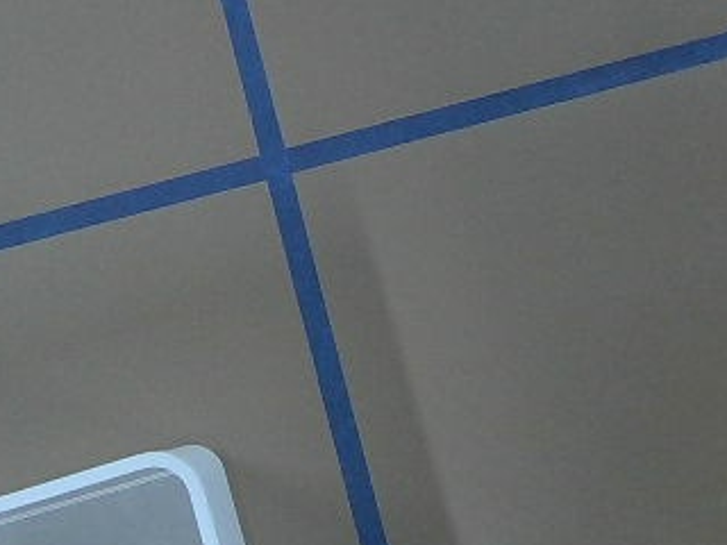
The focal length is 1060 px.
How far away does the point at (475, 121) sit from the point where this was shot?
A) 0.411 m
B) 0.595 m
A) 0.411 m
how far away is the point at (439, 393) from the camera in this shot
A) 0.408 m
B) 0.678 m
A) 0.408 m
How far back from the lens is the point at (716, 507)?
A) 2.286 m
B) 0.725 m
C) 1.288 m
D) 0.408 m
D) 0.408 m
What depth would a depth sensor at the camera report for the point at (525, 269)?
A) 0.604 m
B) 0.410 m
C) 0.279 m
B) 0.410 m
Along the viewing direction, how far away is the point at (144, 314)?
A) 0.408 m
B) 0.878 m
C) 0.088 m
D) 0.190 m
A) 0.408 m
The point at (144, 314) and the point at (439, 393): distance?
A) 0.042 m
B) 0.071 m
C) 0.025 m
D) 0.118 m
D) 0.118 m
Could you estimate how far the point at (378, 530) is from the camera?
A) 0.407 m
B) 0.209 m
A) 0.407 m
